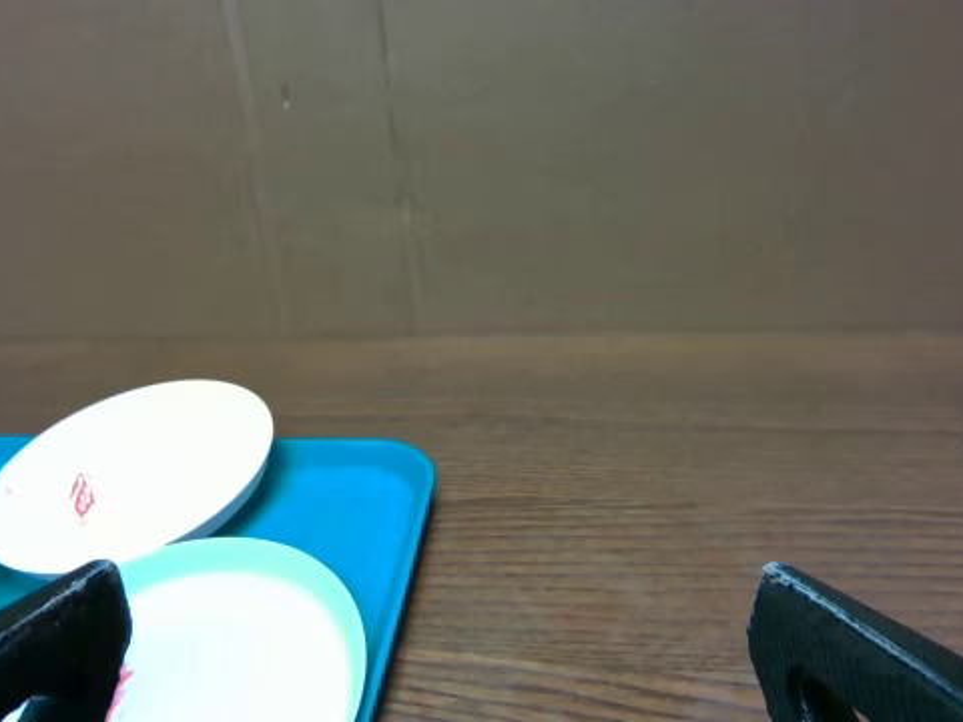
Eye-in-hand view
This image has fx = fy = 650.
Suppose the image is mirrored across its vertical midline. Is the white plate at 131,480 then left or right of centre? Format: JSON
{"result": "right"}
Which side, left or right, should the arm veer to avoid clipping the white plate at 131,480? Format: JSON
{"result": "right"}
